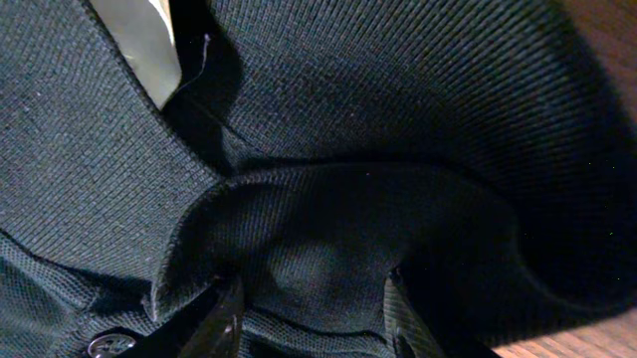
From the lens, the point at (343, 85) is about 8.0 centimeters away.
In this image, the depth of the point at (487, 265) is roughly 8.9 centimeters.
The vector from the point at (423, 190) to the point at (487, 265) has a length of 2.9 centimeters.
As the crow flies, the point at (528, 173) to the point at (590, 66) is 2.6 centimeters.
The point at (77, 197) appears at a camera distance of 9.2 centimeters.
Measured from the camera, the point at (557, 93) is 6.8 centimeters away.
The straight-line distance between the point at (343, 85) and the point at (557, 93) is 4.6 centimeters.
The image puts the point at (423, 190) at a depth of 8.5 centimeters.
